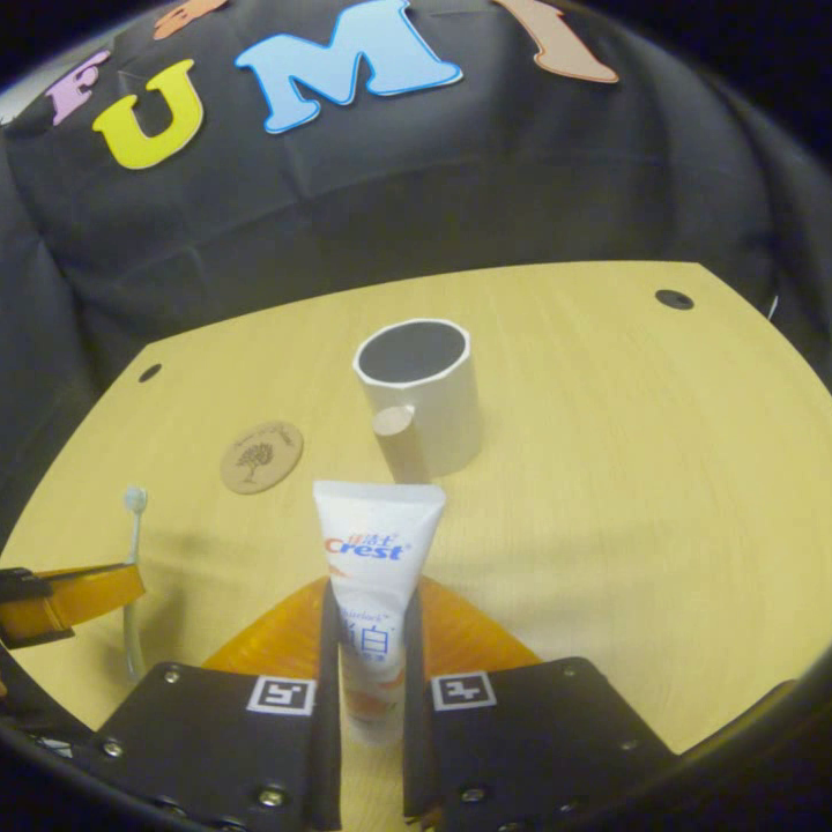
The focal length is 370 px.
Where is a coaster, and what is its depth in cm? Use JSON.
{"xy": [261, 454], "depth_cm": 33.4}
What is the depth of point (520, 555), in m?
0.202
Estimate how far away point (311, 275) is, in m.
0.622
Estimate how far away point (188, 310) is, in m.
0.728
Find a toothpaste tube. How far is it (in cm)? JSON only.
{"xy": [380, 518], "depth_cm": 11.5}
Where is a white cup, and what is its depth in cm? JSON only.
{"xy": [410, 362], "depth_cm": 26.8}
